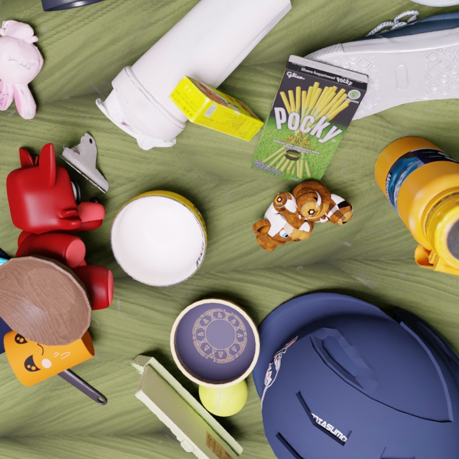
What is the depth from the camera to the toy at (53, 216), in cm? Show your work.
Opposite edges: (20, 148), (106, 308)
Physical size across the view ≈ 21.8 cm
Size in the image = √((106 − 20)² + (308 − 148)²) = 182 px
Focal length ≈ 580 px
Distance from the camera = focal length × physical size / size in the image = 580 × 21.8 / 182 = 69.5 cm
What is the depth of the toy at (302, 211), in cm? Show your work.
Opposite edges: (256, 240), (349, 202)
Physical size across the view ≈ 11.7 cm
Size in the image = √((349 − 256)² + (240 − 202)²) = 100 px
Distance from the camera = focal length × physical size / size in the image = 580 × 11.7 / 100 = 67.9 cm
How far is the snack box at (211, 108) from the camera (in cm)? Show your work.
Opposite edges: (172, 91), (258, 130)
Physical size across the view ≈ 10.1 cm
Size in the image = √((258 − 172)² + (130 − 91)²) = 94 px
Distance from the camera = focal length × physical size / size in the image = 580 × 10.1 / 94 = 62.3 cm
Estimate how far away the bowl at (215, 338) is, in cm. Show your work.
Opposite edges: (170, 343), (259, 343)
Physical size across the view ≈ 11.6 cm
Size in the image = 259 − 170 = 89 px
Distance from the camera = focal length × physical size / size in the image = 580 × 11.6 / 89 = 75.6 cm
